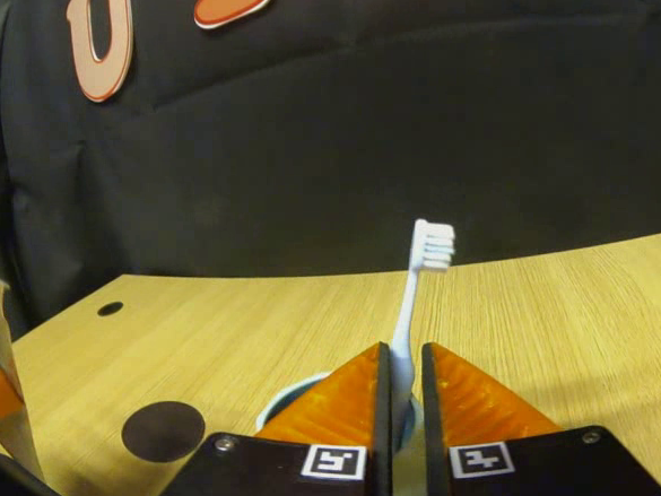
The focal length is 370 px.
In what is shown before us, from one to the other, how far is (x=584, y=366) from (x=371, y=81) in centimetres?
33.6

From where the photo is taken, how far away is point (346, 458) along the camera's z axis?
0.242 ft

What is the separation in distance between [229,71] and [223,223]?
9.22 inches

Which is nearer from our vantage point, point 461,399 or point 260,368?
point 461,399

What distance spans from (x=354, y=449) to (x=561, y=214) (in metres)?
0.36

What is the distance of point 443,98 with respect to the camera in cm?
29.9

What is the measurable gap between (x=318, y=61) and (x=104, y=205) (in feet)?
1.82

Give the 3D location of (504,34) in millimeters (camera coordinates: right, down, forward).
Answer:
(146, -209, 238)

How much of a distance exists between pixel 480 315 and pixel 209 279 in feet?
1.43

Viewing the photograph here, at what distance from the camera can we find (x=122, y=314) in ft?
1.69

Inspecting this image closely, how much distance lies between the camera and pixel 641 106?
22.4cm

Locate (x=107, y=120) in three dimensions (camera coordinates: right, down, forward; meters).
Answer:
(-0.385, -0.215, 0.489)

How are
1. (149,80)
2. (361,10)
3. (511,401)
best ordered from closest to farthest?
(511,401), (361,10), (149,80)

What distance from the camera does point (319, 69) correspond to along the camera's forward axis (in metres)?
0.32

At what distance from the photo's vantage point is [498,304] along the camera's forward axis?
32.3cm

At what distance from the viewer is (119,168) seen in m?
0.54

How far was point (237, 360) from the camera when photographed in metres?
0.35

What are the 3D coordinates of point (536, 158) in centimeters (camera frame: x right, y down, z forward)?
(19.7, -9.4, 30.1)

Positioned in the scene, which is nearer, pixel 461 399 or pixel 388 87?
pixel 461 399

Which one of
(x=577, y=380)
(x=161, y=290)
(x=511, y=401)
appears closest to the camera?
(x=511, y=401)

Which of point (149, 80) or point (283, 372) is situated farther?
point (149, 80)

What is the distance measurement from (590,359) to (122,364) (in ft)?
1.55

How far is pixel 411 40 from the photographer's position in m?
0.27
